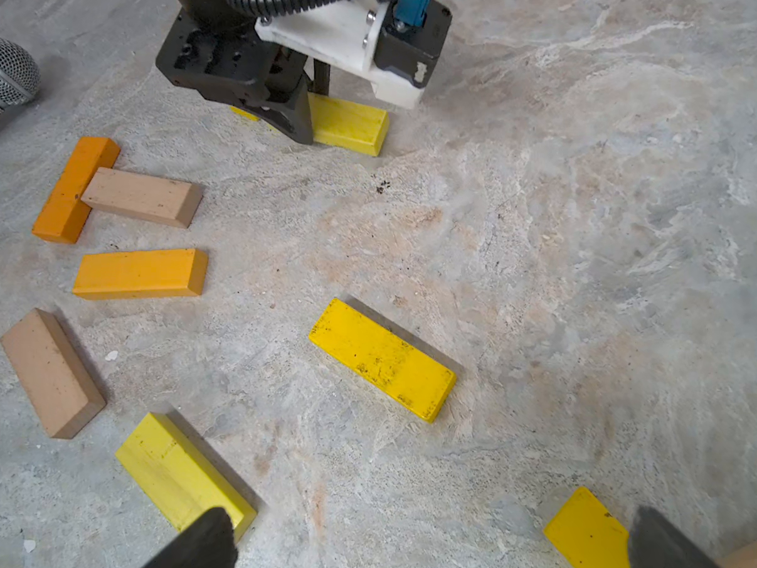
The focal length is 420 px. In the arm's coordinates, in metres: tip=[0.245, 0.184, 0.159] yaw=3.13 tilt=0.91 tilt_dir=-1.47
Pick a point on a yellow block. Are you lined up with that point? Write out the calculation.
Yellow block: pixel (348, 334)
Spot straight below the gripper: (462, 510)
Error right in the image ≈ -0.067 m
Error up in the image ≈ 0.090 m
Image right, in the arm's axes = (cos(yaw), sin(yaw)) = (cos(3.13), sin(3.13)) = (-1.000, 0.012)
Image up, in the arm's axes = (-sin(yaw), cos(yaw)) = (-0.012, -1.000)
Move = error right × image right + error up × image up = -0.067 × (-1.000, 0.012) + 0.090 × (-0.012, -1.000) = (0.066, -0.091) m
Target = tip + move = (0.245, 0.184) + (0.066, -0.091) = (0.311, 0.093) m
Distance to move = √(0.066² + (-0.091)²) = 0.112 m
Lined up (within 0.02 m)? 0.112 ≥ 0.02, so no
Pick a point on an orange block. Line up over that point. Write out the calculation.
Orange block: pixel (63, 213)
Spot straight below the gripper: (462, 510)
Error right in the image ≈ -0.309 m
Error up in the image ≈ 0.193 m
Image right, in the arm's axes = (cos(yaw), sin(yaw)) = (cos(3.13), sin(3.13)) = (-1.000, 0.012)
Image up, in the arm's axes = (-sin(yaw), cos(yaw)) = (-0.012, -1.000)
Move = error right × image right + error up × image up = -0.309 × (-1.000, 0.012) + 0.193 × (-0.012, -1.000) = (0.307, -0.197) m
Target = tip + move = (0.245, 0.184) + (0.307, -0.197) = (0.552, -0.013) m
Distance to move = √(0.307² + (-0.197)²) = 0.365 m
Lined up to begin with (within 0.02 m)? 0.365 ≥ 0.02, so no
